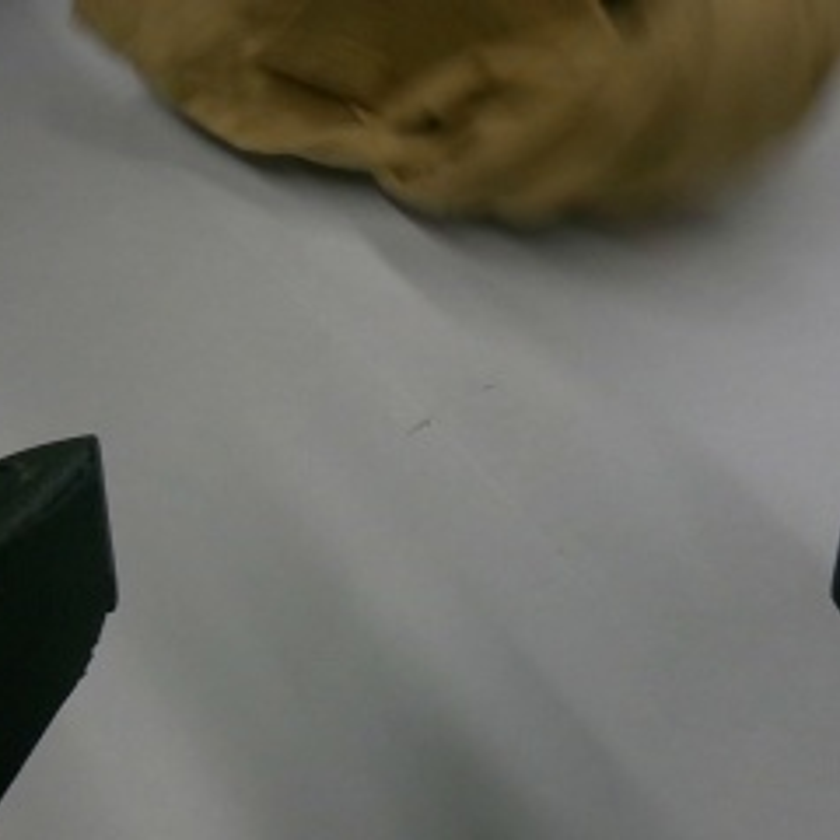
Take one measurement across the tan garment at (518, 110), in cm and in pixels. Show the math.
Real size ≈ 17.8 cm
Edge pixels: (183, 110), (806, 110)
Apparent size = 806 - 183 = 623 px
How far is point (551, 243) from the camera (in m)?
0.21
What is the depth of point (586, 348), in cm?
19.3
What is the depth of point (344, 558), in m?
0.17
